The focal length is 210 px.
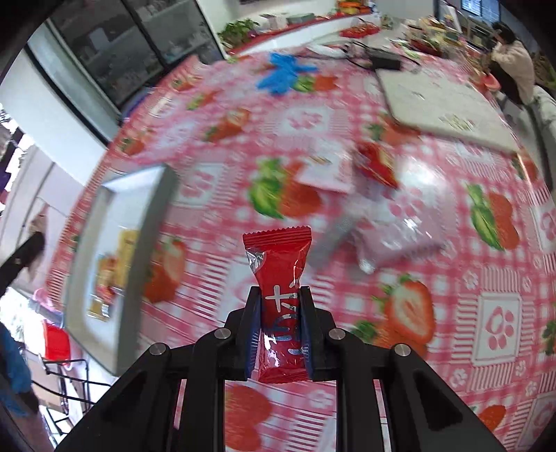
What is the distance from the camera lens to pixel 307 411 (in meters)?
0.136

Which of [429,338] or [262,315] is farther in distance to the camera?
[429,338]

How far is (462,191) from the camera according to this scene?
6.78 inches

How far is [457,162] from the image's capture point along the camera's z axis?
0.186 meters

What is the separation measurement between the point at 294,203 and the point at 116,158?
0.420 metres

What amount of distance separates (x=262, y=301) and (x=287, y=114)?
28.0 centimetres

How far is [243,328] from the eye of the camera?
8.0 cm

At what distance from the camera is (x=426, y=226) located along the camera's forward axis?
172 millimetres

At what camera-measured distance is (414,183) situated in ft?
0.628

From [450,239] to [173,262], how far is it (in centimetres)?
29.7

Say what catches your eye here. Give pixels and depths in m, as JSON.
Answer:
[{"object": "red snack packet", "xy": [279, 278], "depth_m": 0.107}, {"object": "tray", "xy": [152, 216], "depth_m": 0.236}]

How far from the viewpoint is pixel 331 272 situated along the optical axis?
181 millimetres

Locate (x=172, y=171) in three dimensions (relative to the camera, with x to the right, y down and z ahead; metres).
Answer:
(-0.152, -0.094, 0.265)

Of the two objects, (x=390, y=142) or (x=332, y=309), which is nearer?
(x=332, y=309)

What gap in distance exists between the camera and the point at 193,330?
19.0 centimetres

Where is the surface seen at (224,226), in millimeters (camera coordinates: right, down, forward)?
(-60, -12, 227)

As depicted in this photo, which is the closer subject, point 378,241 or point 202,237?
point 378,241

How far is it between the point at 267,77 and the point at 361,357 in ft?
1.445
